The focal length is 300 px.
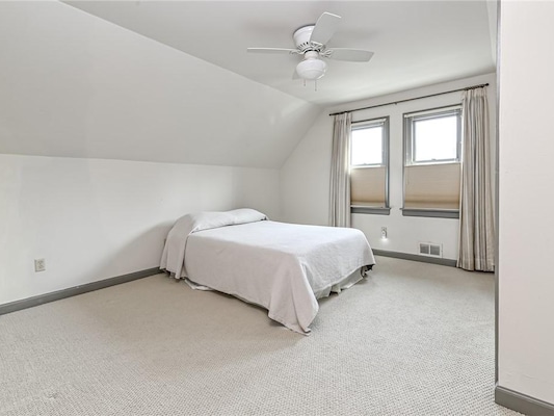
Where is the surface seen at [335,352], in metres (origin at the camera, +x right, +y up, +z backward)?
(0.37, -0.93, -1.93)

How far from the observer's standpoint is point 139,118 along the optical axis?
3.02 meters

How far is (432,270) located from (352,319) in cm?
181

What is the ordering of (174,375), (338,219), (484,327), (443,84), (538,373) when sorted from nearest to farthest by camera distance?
(538,373), (174,375), (484,327), (443,84), (338,219)

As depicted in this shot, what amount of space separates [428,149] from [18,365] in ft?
15.0

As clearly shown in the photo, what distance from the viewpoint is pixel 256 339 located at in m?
2.10

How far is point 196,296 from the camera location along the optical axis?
2.89 metres

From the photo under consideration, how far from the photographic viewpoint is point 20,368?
1.75 m

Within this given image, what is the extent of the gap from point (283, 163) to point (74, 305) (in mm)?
3815

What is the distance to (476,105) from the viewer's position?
3.58 m

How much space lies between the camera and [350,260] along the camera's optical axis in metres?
3.06

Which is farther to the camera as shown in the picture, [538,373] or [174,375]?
[174,375]

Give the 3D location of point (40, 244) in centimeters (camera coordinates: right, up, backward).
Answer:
(-218, -34, -270)

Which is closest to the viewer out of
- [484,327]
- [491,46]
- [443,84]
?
[484,327]

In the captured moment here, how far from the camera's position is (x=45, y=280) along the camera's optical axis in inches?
108

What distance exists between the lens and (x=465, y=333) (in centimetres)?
217

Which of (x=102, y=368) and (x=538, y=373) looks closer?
(x=538, y=373)

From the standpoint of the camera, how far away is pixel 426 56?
2.98 metres

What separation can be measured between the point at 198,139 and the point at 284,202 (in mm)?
2251

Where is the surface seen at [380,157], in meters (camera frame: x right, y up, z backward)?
(1.52, 0.74, -4.40)

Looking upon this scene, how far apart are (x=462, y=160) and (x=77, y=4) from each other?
4.06 metres

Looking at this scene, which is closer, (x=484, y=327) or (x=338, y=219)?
(x=484, y=327)

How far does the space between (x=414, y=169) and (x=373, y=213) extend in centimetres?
84
